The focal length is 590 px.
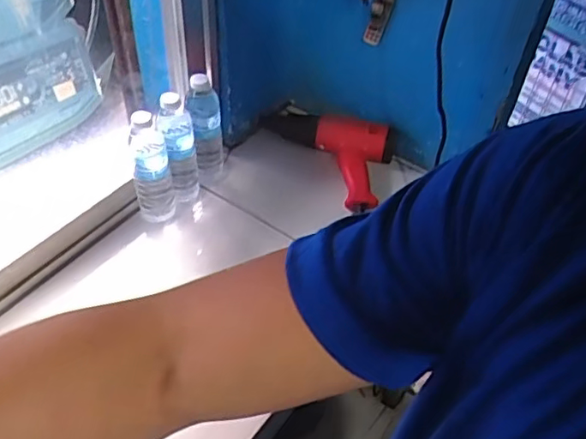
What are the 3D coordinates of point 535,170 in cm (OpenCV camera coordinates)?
(10.8, -2.2, 26.1)

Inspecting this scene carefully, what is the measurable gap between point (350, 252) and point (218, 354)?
0.270ft

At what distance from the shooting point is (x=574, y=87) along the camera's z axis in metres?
1.728

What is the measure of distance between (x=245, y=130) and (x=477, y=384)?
1045mm

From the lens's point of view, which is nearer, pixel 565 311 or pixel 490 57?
pixel 565 311

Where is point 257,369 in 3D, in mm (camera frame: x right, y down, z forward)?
(-17, 73, 284)

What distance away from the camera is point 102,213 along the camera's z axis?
3.292 ft

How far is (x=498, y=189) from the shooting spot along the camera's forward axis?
27.0 cm

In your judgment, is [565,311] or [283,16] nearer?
[565,311]

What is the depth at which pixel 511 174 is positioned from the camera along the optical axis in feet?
0.880

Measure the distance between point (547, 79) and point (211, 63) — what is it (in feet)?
3.776

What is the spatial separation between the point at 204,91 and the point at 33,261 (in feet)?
1.330

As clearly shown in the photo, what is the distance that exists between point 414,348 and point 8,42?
2.193 feet

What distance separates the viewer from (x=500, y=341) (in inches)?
9.96

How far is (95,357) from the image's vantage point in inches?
11.01

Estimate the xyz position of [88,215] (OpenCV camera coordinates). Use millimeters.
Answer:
(-344, -6, 984)

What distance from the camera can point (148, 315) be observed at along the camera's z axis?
0.305 meters

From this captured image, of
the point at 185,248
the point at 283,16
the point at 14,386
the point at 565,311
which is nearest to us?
the point at 565,311

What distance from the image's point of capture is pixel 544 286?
0.243 meters

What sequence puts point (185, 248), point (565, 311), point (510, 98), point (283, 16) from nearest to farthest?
point (565, 311) < point (510, 98) < point (185, 248) < point (283, 16)

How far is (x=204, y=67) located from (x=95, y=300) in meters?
0.504

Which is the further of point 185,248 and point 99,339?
point 185,248

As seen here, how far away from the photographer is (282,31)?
1250mm
